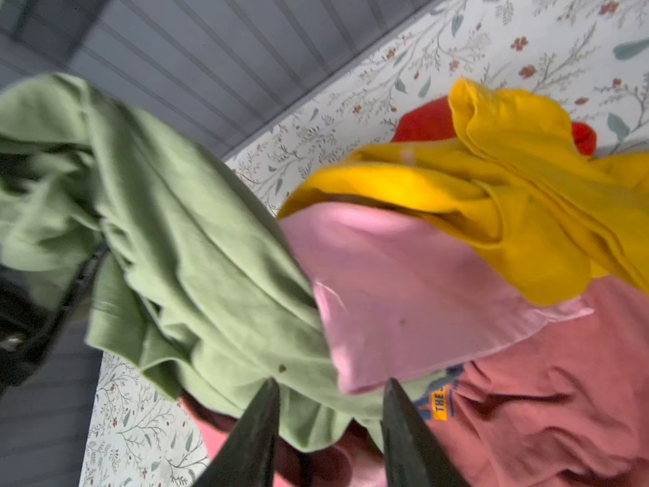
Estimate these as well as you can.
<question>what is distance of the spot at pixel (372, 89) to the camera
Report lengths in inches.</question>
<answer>16.4in</answer>
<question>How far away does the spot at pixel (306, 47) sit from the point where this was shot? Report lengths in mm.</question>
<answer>461mm</answer>
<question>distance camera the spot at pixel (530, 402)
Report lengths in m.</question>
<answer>0.226m</answer>
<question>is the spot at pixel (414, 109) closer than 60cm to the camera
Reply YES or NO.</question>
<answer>YES</answer>
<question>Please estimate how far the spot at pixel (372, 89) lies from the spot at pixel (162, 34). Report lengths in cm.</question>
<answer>33.6cm</answer>
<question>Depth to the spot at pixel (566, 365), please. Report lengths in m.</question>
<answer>0.222m</answer>
